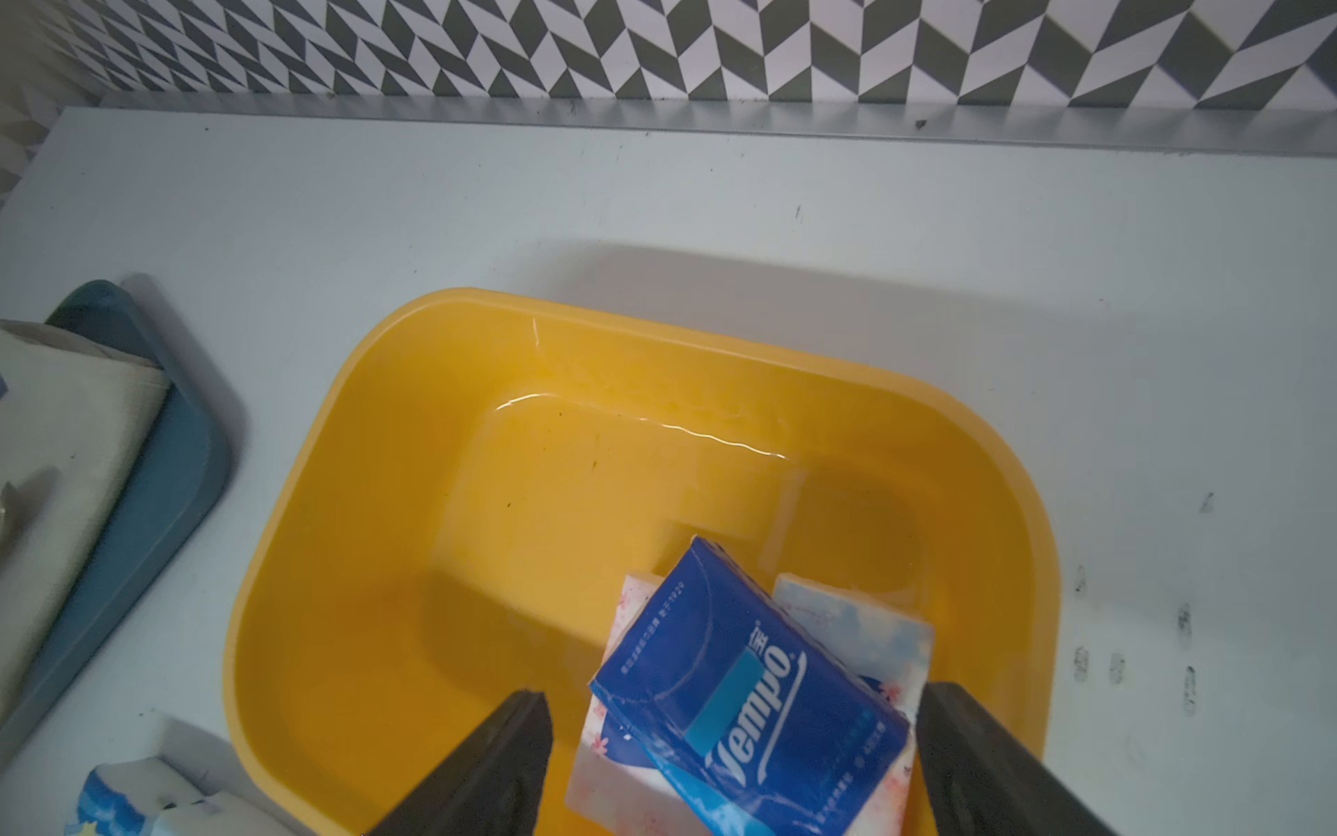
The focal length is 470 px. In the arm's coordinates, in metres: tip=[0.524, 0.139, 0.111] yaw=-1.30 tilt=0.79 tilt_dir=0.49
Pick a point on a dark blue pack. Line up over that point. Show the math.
Dark blue pack: at (768, 736)
Spot straight below the gripper: (734, 667)
Error right in the image ≈ 0.009 m
Error up in the image ≈ -0.015 m
Image right, in the arm's axes = (cos(yaw), sin(yaw)) = (cos(-1.30), sin(-1.30)) = (0.267, -0.964)
Image up, in the arm's axes = (-sin(yaw), cos(yaw)) = (0.964, 0.267)
Move = error right × image right + error up × image up = 0.009 × (0.267, -0.964) + (-0.015) × (0.964, 0.267) = (-0.012, -0.013) m
Target = tip + move = (0.524, 0.139) + (-0.012, -0.013) = (0.512, 0.126) m
Distance to move = √((-0.012)² + (-0.013)²) = 0.018 m
Lined up before the move (within 0.02 m)? 0.018 < 0.02, so yes
